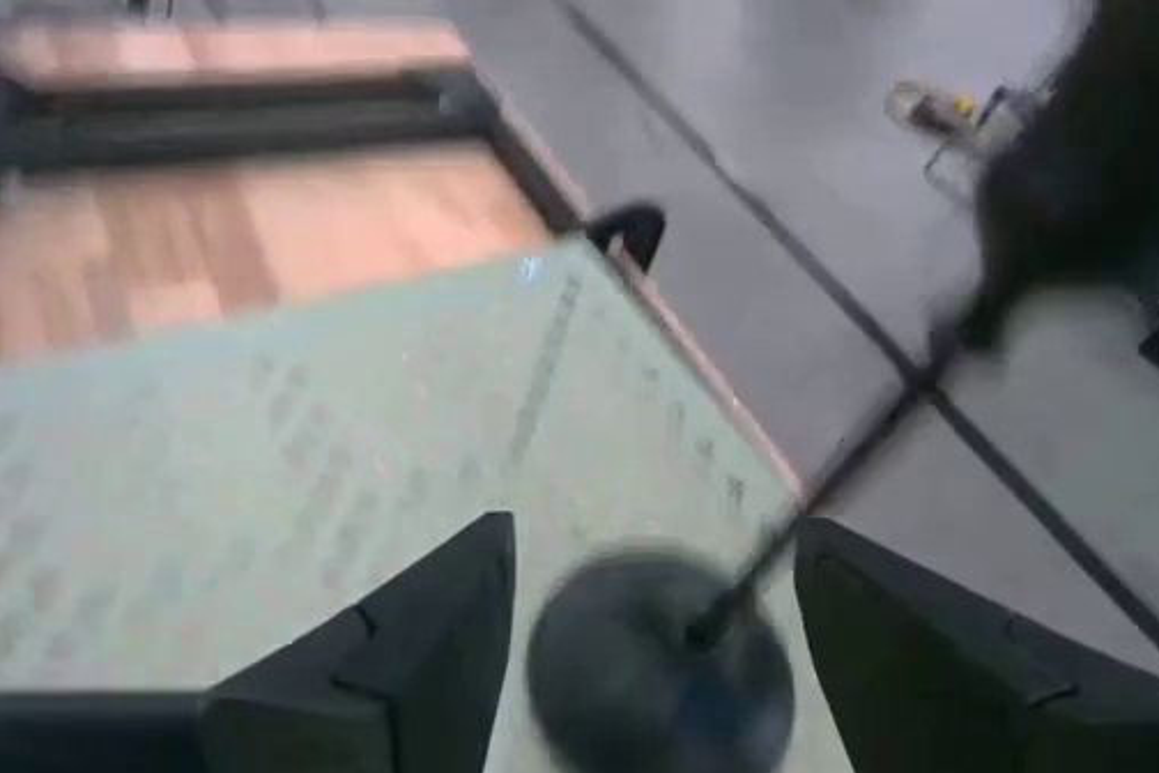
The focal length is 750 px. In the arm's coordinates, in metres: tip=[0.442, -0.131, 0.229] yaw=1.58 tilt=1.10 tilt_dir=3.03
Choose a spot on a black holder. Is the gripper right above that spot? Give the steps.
Black holder: at (661, 675)
Spot straight below the gripper: (540, 737)
Gap right in the picture ≈ 0.025 m
Gap up in the picture ≈ 0.012 m
Picture right, in the arm's axes = (cos(yaw), sin(yaw)) = (cos(1.58), sin(1.58)) = (-0.009, 1.000)
Picture up, in the arm's axes = (-sin(yaw), cos(yaw)) = (-1.000, -0.009)
Move = gap right × picture right + gap up × picture up = 0.025 × (-0.009, 1.000) + 0.012 × (-1.000, -0.009) = (-0.012, 0.025) m
Target = tip + move = (0.442, -0.131) + (-0.012, 0.025) = (0.430, -0.106) m
Distance to move = √((-0.012)² + 0.025²) = 0.028 m
Lined up (within 0.02 m)? 0.028 ≥ 0.02, so no
